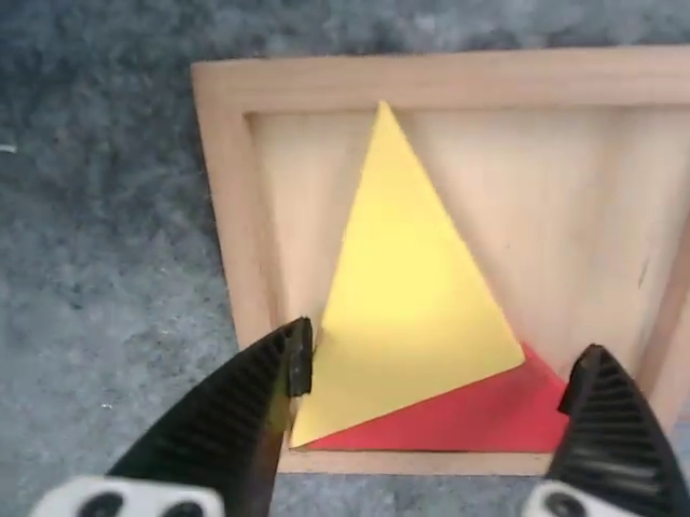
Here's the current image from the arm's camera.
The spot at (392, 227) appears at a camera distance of 4.4 in.
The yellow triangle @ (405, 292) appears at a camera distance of 4.6 in.
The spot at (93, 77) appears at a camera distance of 4.3 in.
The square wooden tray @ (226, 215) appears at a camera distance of 4.5 in.
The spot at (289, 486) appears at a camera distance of 6.7 in.
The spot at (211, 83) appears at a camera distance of 4.0 in.
